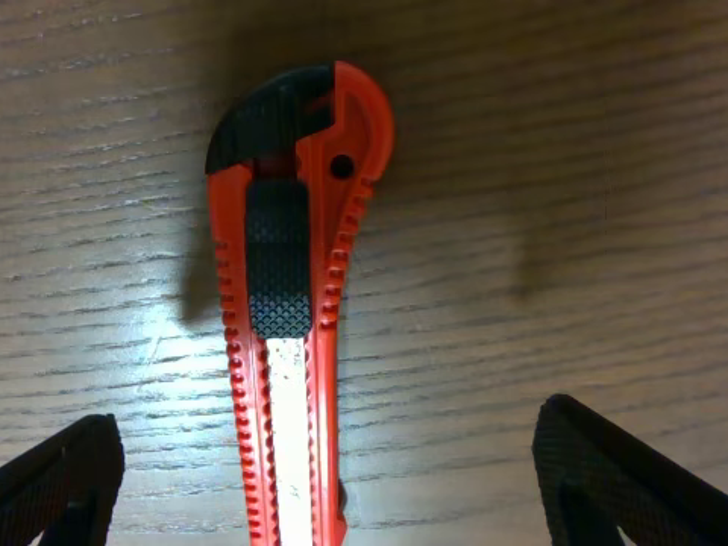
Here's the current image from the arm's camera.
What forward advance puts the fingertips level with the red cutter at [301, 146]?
about 1.0 in
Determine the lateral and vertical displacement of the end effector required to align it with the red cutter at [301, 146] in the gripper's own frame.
left by 0.1 in; up by 2.1 in
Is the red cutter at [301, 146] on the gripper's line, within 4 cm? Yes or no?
no
